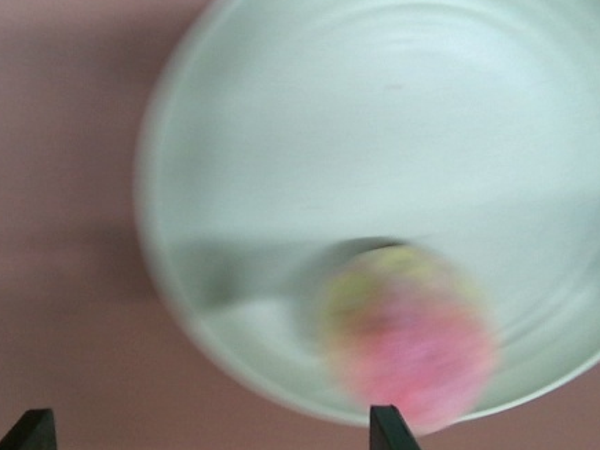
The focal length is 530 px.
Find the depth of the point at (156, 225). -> Approximately 242 millimeters.
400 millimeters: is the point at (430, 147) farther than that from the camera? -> No.
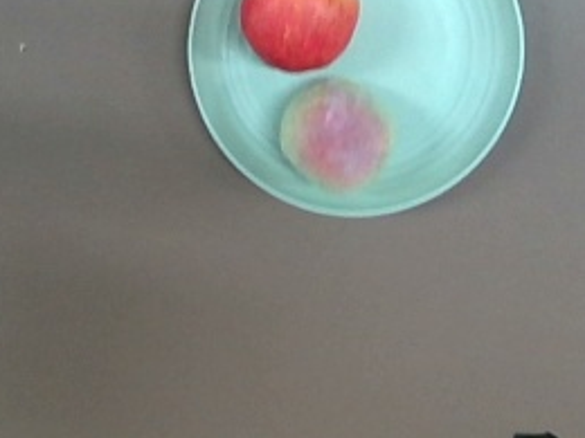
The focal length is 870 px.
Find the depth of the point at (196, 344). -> Approximately 679 millimeters.
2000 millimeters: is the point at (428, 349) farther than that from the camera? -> No.
